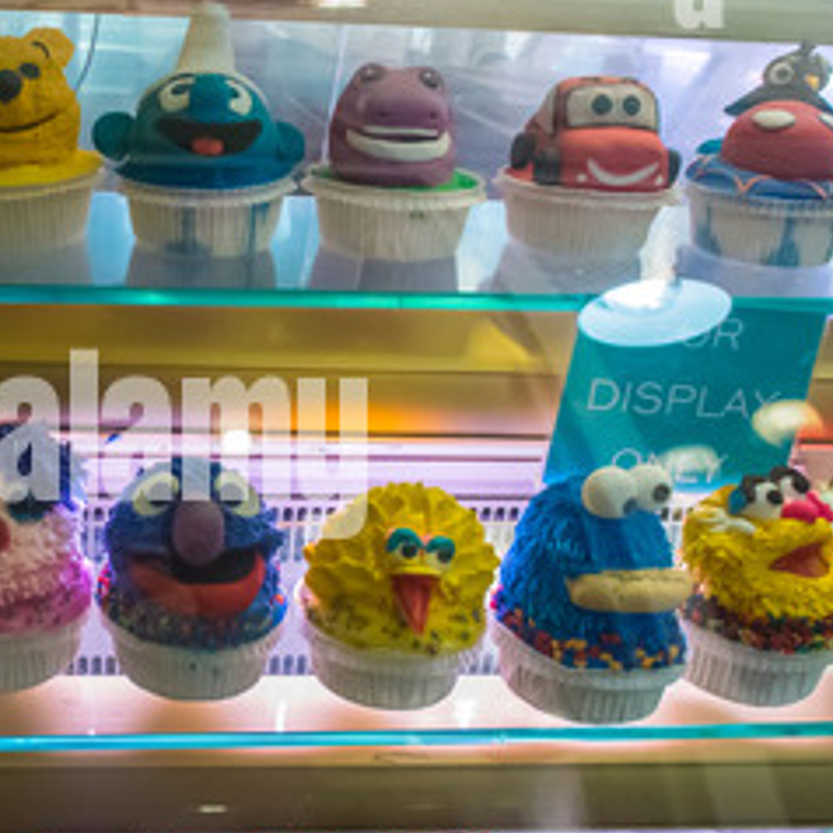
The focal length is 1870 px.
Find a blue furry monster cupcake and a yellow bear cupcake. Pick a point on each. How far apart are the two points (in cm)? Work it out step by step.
Blue furry monster cupcake: at (593, 600), depth: about 73.7 cm
Yellow bear cupcake: at (12, 141), depth: about 70.1 cm
Gap across the image: about 28.5 cm
Depth gap = 73.7 - 70.1 = 3.6 cm
Straight-line distance = sqrt(gap across the image^2 + depth gap^2) = sqrt(28.5^2 + 3.6^2) = 28.7 cm
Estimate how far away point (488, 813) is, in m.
0.76
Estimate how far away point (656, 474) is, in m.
0.74
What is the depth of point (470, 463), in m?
0.84
